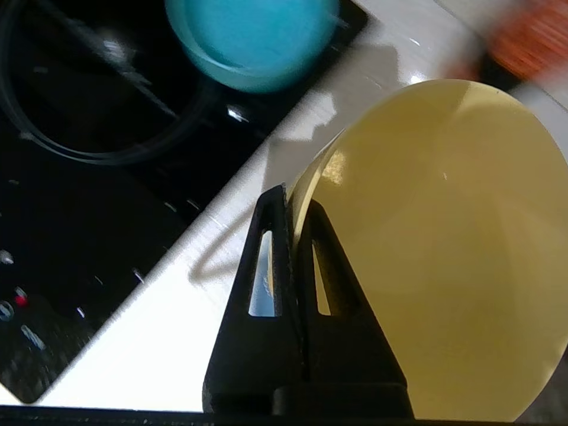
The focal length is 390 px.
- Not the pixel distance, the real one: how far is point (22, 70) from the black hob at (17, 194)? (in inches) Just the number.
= 4.2
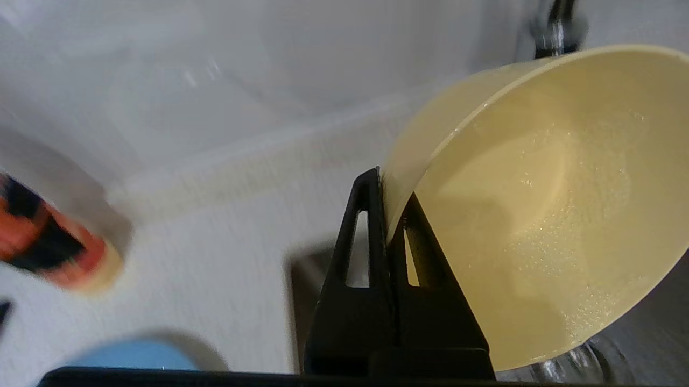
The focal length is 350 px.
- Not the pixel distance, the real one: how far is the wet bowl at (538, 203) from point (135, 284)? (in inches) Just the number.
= 14.8
